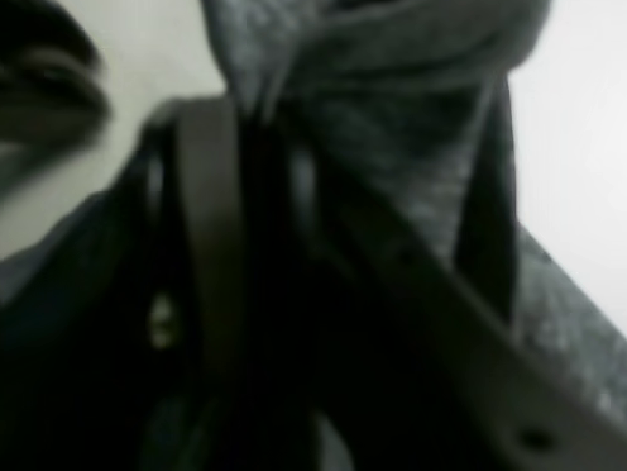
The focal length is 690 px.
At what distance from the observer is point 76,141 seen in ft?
0.791

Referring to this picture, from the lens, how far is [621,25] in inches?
8.98

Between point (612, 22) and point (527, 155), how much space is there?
2.07 inches

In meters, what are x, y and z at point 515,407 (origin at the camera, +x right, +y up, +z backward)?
(0.017, -0.015, -0.063)

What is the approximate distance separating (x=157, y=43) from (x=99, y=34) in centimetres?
2.5

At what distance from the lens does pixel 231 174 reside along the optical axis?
10.0 centimetres

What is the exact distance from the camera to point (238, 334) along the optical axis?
10.0cm

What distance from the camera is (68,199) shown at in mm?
239

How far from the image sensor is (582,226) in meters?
0.215

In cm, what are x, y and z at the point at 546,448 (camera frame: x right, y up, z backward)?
(1.8, -1.7, -5.8)

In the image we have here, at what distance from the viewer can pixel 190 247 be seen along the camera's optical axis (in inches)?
3.84

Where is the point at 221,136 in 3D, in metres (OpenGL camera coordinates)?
(-0.014, 0.015, -0.101)

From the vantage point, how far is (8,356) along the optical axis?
2.63 inches

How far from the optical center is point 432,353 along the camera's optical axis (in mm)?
68
